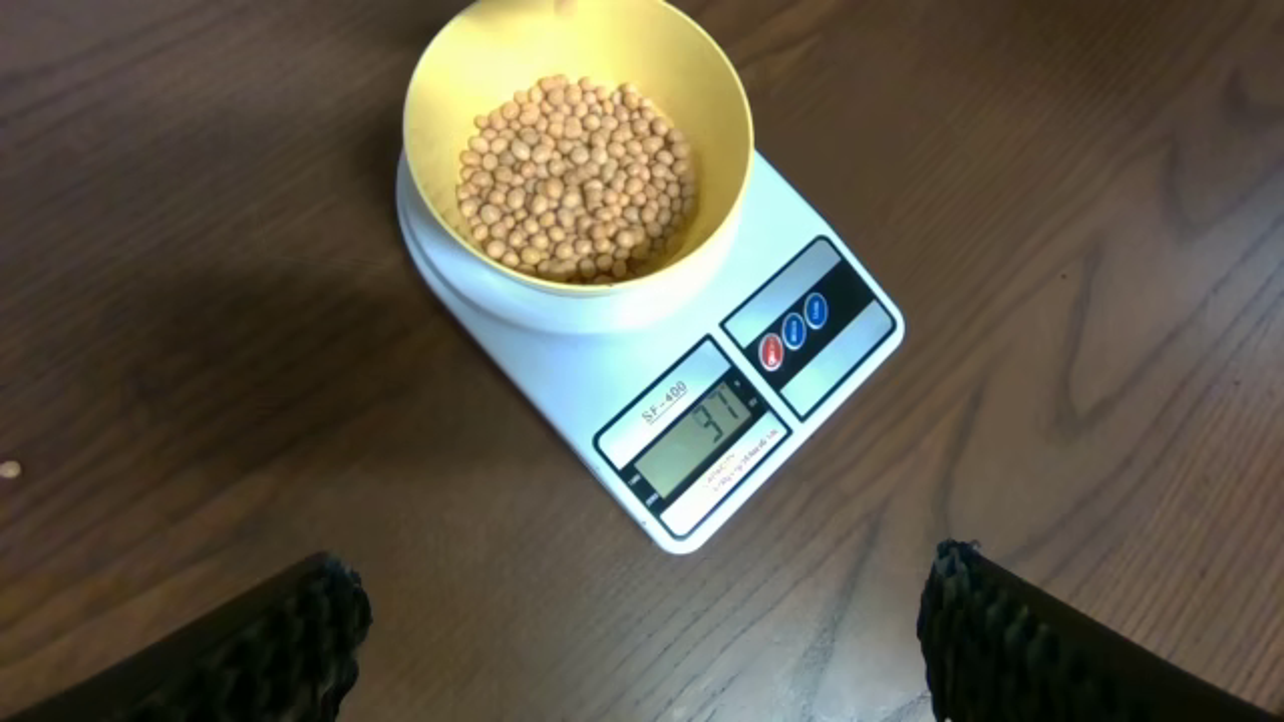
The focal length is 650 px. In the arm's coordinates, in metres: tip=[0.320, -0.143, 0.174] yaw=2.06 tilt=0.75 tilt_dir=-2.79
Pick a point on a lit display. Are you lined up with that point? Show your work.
Lit display: pixel (699, 436)
Spot straight below the gripper: (585, 565)
Gap right in the image ≈ 0.043 m
Gap up in the image ≈ 0.052 m
Image right, in the arm's axes = (cos(yaw), sin(yaw)) = (cos(2.06), sin(2.06)) = (-0.470, 0.883)
Image up, in the arm's axes = (-sin(yaw), cos(yaw)) = (-0.883, -0.470)
Move = gap right * image right + gap up * image up = 0.043 * (-0.470, 0.883) + 0.052 * (-0.883, -0.470) = (-0.066, 0.014) m
Target = tip + move = (0.320, -0.143) + (-0.066, 0.014) = (0.254, -0.129) m
Distance to move = sqrt((-0.066)^2 + 0.014^2) = 0.067 m
Lined up (within 0.02 m)? 0.067 >= 0.02, so no
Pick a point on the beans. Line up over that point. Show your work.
Beans: pixel (576, 171)
Spot straight below the gripper: (585, 565)
Gap right in the image ≈ -0.011 m
Gap up in the image ≈ 0.148 m
Image right, in the arm's axes = (cos(yaw), sin(yaw)) = (cos(2.06), sin(2.06)) = (-0.470, 0.883)
Image up, in the arm's axes = (-sin(yaw), cos(yaw)) = (-0.883, -0.470)
Move = gap right * image right + gap up * image up = -0.011 * (-0.470, 0.883) + 0.148 * (-0.883, -0.470) = (-0.126, -0.079) m
Target = tip + move = (0.320, -0.143) + (-0.126, -0.079) = (0.194, -0.222) m
Distance to move = sqrt((-0.126)^2 + (-0.079)^2) = 0.149 m
Lined up already (within 0.02 m)? 0.149 >= 0.02, so no
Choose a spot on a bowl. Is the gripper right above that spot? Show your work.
Bowl: pixel (446, 81)
Spot straight below the gripper: (585, 565)
Gap right in the image ≈ -0.058 m
Gap up in the image ≈ 0.165 m
Image right, in the arm's axes = (cos(yaw), sin(yaw)) = (cos(2.06), sin(2.06)) = (-0.470, 0.883)
Image up, in the arm's axes = (-sin(yaw), cos(yaw)) = (-0.883, -0.470)
Move = gap right * image right + gap up * image up = -0.058 * (-0.470, 0.883) + 0.165 * (-0.883, -0.470) = (-0.118, -0.129) m
Target = tip + move = (0.320, -0.143) + (-0.118, -0.129) = (0.202, -0.272) m
Distance to move = sqrt((-0.118)^2 + (-0.129)^2) = 0.175 m
Lined up (within 0.02 m)? 0.175 >= 0.02, so no
